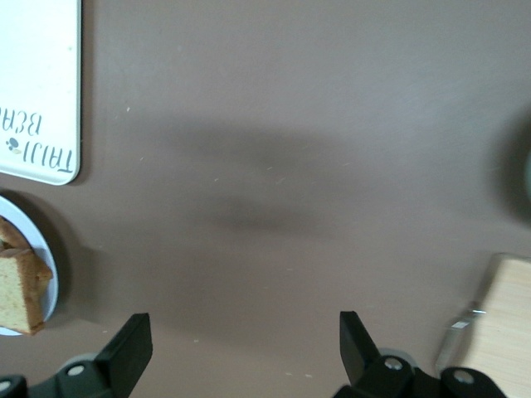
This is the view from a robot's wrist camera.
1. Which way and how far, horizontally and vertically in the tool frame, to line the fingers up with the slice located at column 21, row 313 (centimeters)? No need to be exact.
Left 30 centimeters, down 11 centimeters.
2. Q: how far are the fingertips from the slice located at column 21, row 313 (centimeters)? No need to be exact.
Approx. 39 centimeters.
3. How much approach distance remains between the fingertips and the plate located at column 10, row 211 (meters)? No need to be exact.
Approx. 0.26 meters.
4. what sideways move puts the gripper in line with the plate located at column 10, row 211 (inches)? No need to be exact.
Left 13 inches.
